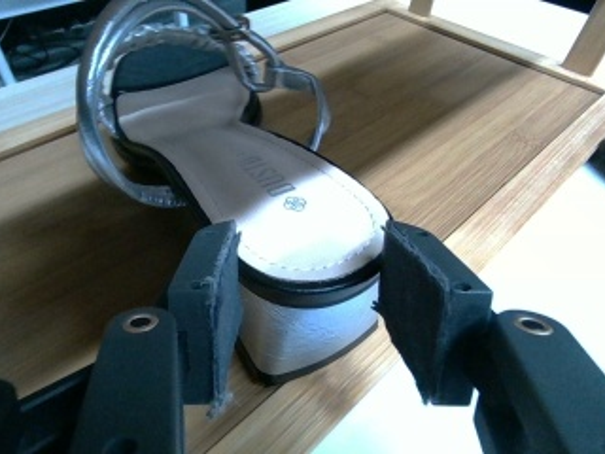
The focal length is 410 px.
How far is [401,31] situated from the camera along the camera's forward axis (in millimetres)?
351

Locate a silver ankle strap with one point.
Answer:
[322,110]

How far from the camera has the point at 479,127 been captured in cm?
26.1

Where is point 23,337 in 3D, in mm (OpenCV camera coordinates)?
(-106, 42, 148)

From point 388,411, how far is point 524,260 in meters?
0.102

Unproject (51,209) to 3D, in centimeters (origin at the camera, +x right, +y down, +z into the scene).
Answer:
(-12.2, -0.9, 19.1)

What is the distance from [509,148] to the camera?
0.816 feet

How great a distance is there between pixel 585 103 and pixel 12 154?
36.0 centimetres

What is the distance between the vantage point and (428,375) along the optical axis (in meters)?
0.079

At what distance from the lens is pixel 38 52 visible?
64.43 inches

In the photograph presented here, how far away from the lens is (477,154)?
243 mm

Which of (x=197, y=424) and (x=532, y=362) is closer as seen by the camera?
(x=532, y=362)

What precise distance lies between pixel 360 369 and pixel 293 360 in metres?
0.040

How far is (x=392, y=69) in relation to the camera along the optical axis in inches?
12.05

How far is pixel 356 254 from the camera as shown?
105mm

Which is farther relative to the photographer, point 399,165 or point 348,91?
point 348,91

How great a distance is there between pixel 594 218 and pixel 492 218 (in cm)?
6.2
